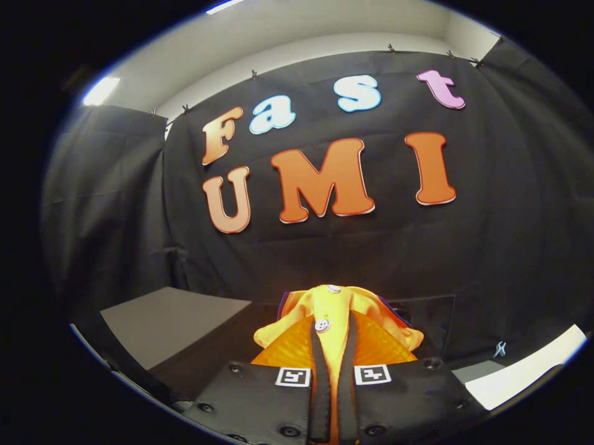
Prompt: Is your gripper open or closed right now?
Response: My gripper looks closed, or nearly so, around the yellow-orange fabric item.

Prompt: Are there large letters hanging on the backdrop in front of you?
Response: Yes, there are.

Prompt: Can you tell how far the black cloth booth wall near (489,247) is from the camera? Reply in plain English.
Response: Its depth is about 20.1 in.

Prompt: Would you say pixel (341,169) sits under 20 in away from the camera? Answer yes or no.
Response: no

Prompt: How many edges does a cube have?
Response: A cube has twelve edges.

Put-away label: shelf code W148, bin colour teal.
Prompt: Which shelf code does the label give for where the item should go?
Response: The label gives shelf code W148.

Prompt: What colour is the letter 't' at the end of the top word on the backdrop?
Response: Pink

